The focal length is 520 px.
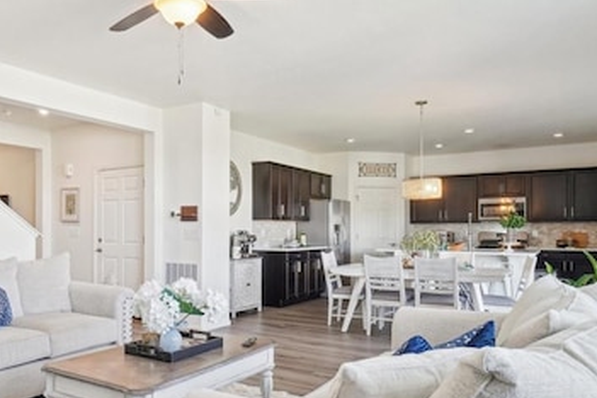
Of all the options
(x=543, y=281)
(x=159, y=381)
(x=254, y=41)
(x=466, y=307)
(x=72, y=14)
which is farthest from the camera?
(x=466, y=307)

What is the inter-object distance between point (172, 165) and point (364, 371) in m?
5.16

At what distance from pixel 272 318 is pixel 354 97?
283cm

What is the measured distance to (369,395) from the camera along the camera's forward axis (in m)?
1.26

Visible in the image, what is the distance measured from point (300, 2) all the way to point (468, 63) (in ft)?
6.85

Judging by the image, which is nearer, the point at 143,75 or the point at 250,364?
the point at 250,364

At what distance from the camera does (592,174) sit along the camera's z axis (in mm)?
9212

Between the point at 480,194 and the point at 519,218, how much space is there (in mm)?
1001

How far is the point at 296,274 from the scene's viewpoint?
8.03m

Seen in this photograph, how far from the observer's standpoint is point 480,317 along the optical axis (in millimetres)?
2978

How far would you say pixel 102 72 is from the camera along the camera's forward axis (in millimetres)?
4653

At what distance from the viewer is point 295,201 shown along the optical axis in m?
8.62

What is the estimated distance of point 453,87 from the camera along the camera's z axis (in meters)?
5.76

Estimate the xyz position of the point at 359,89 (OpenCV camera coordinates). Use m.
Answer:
(0.58, -1.11, 5.68)

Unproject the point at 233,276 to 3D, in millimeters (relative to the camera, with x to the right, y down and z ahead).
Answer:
(-852, 1004, 6642)

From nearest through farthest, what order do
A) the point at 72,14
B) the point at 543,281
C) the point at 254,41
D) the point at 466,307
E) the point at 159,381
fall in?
1. the point at 159,381
2. the point at 543,281
3. the point at 72,14
4. the point at 254,41
5. the point at 466,307

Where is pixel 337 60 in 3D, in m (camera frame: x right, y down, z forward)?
(0.29, -1.16, 4.69)

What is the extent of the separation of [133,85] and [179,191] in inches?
55.5

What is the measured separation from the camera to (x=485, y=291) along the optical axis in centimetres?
653

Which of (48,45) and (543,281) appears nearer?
(543,281)

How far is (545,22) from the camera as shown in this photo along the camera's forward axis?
164 inches

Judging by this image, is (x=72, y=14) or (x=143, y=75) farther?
(x=143, y=75)

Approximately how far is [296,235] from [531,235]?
3939 millimetres
